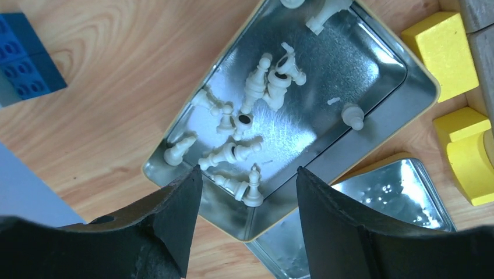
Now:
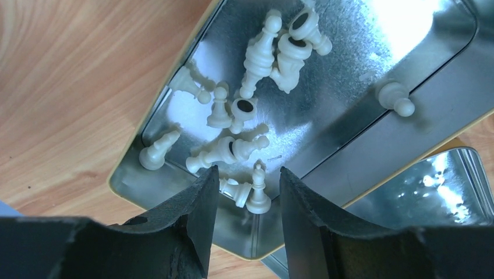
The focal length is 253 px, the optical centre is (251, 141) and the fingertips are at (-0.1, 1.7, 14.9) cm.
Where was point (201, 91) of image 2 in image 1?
[213, 107]
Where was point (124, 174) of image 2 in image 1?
[151, 168]
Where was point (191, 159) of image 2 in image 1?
[202, 159]
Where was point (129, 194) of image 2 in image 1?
[157, 184]
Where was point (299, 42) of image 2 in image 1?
[282, 76]
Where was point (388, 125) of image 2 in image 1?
[351, 138]
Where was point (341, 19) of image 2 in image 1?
[312, 61]
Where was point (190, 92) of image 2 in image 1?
[206, 108]
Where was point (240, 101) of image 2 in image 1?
[241, 116]
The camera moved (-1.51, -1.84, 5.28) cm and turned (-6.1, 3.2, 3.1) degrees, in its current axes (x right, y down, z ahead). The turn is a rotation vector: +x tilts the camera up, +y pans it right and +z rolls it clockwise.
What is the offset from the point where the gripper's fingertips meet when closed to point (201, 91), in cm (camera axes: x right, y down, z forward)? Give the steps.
Same point in image 1: (213, 107)
Lens distortion: small
Without the rotation = (213, 107) rotated by (6.1, -3.2, -3.1) degrees = (195, 81)
Disparity in y = 81 - 91 = -10 px
Pixels from centre = 81 - 141 = -60 px
Depth = (focal length * move down - pixels from centre * move ahead) / disparity = (253 * (-1.84) - (-60) * 5.28) / (-10) = (-465.52 - (-316.8)) / (-10) = -148.72 / (-10) = 14.9 cm
Right of the camera = (x - centre x) * depth / focal length = (201 - 251) * 14.9 / 253 = -2.9 cm
Down from the camera = (y - centre y) * depth / focal length = (91 - 141) * 14.9 / 253 = -2.9 cm
Offset = (right, down, depth) - fingertips = (-2.9, -2.9, 14.9) - (-0.1, 1.7, 14.9) = (-2.8, -4.6, 0.0) cm
Between the fingers? no
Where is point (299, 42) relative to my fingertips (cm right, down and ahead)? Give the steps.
Same point in image 1: (282, 76)
Lens distortion: small
Without the rotation = (282, 76) rotated by (6.1, -3.2, -3.1) degrees = (264, 46)
Disparity in x = 264 - 299 = -35 px
Pixels from centre = 264 - 251 = 13 px
Depth = (focal length * move right - pixels from centre * move ahead) / disparity = (253 * (-1.51) - 13 * 5.28) / (-35) = (-382.03 - 68.64) / (-35) = -450.67 / (-35) = 12.9 cm
Right of the camera = (x - centre x) * depth / focal length = (299 - 251) * 12.9 / 253 = 2.4 cm
Down from the camera = (y - centre y) * depth / focal length = (42 - 141) * 12.9 / 253 = -5.0 cm
Offset = (right, down, depth) - fingertips = (2.4, -5.0, 12.9) - (-0.1, 1.7, 14.9) = (2.5, -6.7, -2.0) cm
Between the fingers? no
